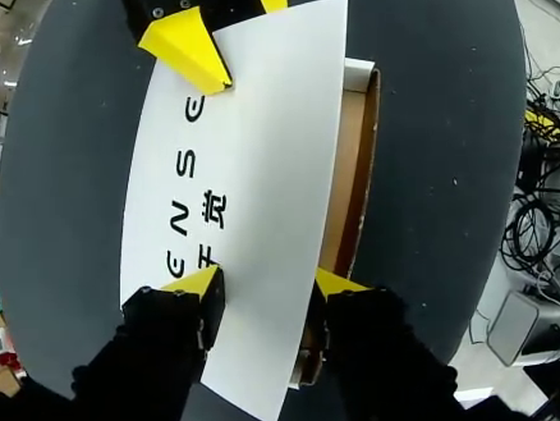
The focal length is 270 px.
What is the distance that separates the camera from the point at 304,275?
92 mm

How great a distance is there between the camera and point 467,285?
0.507 feet

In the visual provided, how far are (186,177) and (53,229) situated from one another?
255 mm

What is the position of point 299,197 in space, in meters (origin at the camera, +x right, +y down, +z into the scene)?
(0.007, -0.004, 0.092)

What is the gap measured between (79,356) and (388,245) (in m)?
0.389

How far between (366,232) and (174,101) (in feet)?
0.457

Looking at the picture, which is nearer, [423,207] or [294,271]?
[294,271]

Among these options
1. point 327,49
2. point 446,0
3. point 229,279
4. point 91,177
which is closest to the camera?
point 327,49

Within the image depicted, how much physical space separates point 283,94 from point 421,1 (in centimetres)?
16.3

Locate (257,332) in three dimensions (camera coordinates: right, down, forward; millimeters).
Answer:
(-8, 50, 102)

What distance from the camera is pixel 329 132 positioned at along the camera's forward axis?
3.37 inches

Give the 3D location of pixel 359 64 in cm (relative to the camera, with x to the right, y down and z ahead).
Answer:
(4.2, -7.3, 11.9)

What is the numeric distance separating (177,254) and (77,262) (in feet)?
0.656

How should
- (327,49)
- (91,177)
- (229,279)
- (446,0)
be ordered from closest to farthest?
(327,49), (229,279), (446,0), (91,177)

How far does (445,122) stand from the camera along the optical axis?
14.9cm

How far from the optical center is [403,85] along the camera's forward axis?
0.153 meters

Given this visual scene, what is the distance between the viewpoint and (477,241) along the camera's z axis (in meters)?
0.151

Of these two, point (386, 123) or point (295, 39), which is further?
point (386, 123)

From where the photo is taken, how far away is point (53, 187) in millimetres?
233

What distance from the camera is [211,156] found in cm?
11.3

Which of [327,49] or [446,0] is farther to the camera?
[446,0]

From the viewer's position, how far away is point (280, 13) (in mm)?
98

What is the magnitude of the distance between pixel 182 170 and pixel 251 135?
4.3 cm
